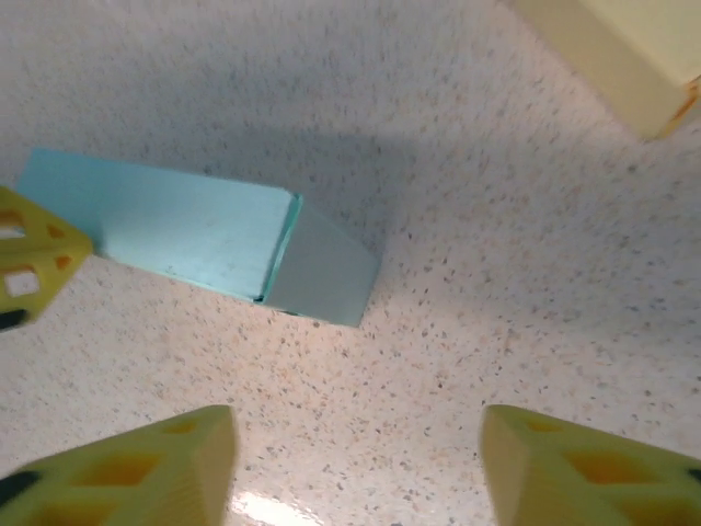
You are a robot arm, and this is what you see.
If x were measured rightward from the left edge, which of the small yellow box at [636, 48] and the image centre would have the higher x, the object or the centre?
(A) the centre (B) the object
B
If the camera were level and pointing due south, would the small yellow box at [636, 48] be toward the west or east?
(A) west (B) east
A
